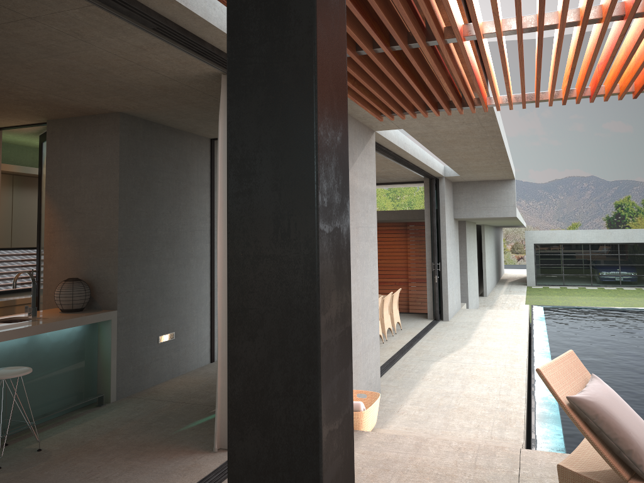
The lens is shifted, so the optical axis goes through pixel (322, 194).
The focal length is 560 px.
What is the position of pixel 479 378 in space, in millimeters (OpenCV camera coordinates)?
(2117, 2474, 7469)

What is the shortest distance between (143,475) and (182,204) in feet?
11.5

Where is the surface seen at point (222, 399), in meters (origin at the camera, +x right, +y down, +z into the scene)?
(-0.77, 1.58, 4.30)

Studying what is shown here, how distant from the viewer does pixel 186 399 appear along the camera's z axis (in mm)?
5623

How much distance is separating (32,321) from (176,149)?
256 cm

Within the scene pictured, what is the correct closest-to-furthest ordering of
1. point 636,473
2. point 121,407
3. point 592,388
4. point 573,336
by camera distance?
point 636,473, point 592,388, point 121,407, point 573,336

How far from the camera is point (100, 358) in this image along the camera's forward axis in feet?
18.3

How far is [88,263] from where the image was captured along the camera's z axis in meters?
5.82

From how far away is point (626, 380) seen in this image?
23.9 ft

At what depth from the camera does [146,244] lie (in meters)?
6.12

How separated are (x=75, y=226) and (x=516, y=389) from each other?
5.57 meters

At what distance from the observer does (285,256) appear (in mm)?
663

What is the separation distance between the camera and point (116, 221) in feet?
18.8

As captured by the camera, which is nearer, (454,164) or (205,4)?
(205,4)

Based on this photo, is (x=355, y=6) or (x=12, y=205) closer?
(x=355, y=6)

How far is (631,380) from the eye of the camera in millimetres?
7290

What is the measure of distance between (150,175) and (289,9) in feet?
19.3

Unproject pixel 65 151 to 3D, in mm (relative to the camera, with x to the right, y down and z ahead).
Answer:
(-2782, -466, 6033)

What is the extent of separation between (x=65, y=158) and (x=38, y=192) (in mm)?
1262

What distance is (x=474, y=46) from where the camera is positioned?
3.96 metres

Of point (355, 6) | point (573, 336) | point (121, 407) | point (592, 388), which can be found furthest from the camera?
point (573, 336)

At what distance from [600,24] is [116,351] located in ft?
16.7

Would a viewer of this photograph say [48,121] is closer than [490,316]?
Yes
